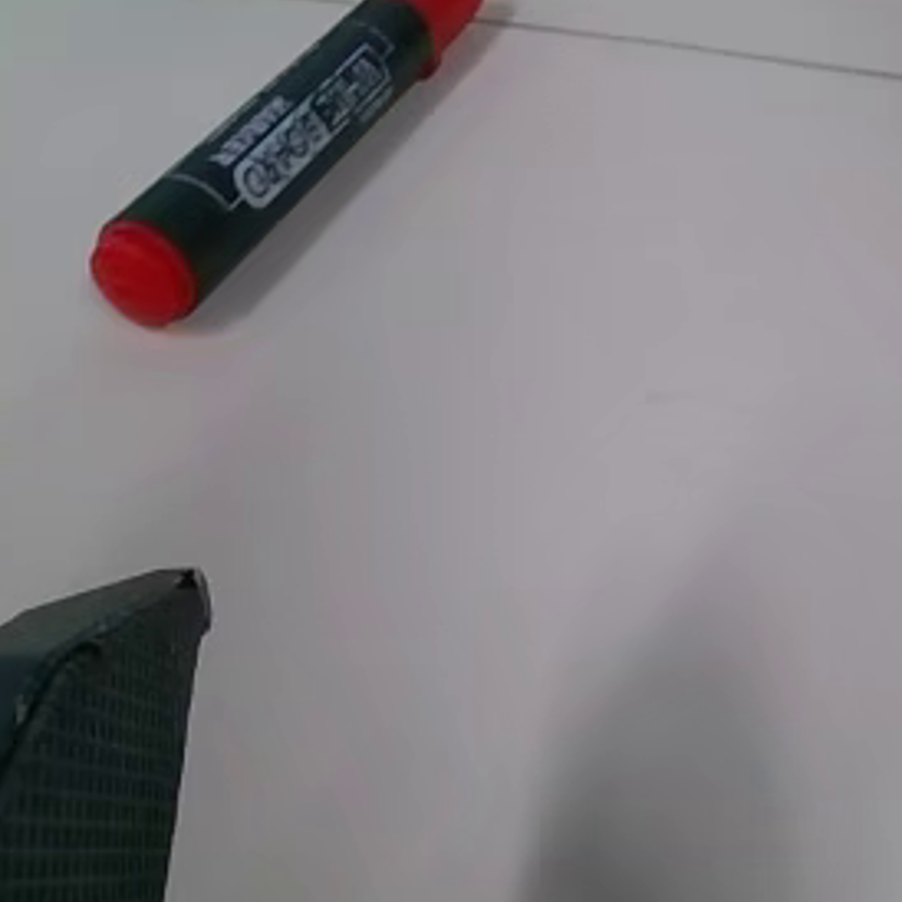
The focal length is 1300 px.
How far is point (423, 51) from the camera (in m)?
0.268
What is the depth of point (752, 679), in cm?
15.7
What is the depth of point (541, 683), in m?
0.158
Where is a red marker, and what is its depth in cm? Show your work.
Pixel: (288, 130)
Opposite edges: (255, 95), (329, 170)
Size in pixels = √((329 - 255)² + (170 - 95)²) = 105 px
Real size ≈ 1.9 cm
Depth = focal length · real size / size in pixels = 1300 · 1.9 / 105 = 23.5 cm
